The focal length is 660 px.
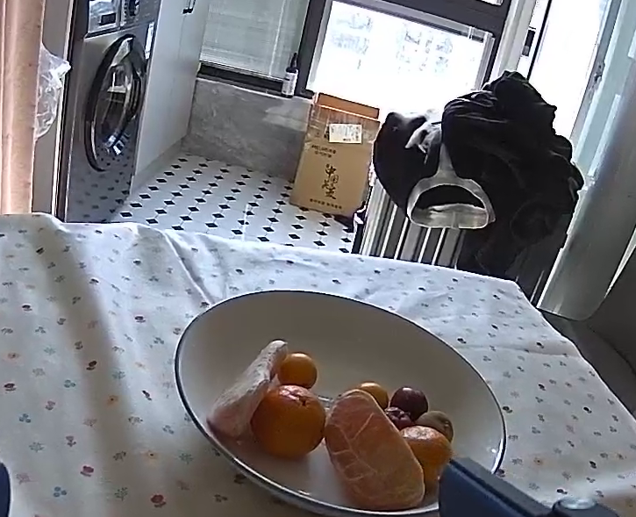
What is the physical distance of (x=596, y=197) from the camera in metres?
1.36

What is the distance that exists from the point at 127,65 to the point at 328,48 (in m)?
1.20

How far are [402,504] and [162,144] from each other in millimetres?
2428

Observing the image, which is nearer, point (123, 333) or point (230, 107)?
point (123, 333)

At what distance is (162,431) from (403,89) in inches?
107.60

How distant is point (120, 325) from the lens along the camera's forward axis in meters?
0.42

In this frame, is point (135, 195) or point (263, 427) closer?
point (263, 427)

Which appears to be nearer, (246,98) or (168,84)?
(168,84)

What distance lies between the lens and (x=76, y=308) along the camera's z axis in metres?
0.43

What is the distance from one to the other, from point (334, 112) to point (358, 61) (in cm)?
46.8

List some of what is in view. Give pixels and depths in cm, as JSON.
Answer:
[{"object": "white bowl", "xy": [375, 320], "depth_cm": 46.8}]

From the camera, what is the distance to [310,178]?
8.675 ft

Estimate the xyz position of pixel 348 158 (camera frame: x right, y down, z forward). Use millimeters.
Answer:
(126, -396, 2576)

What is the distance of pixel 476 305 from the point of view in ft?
2.02

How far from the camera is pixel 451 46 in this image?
2799 millimetres

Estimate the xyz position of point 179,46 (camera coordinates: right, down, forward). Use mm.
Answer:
(-525, -844, 2440)

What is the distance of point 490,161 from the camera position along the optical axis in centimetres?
128.8

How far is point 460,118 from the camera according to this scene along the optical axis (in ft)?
4.35
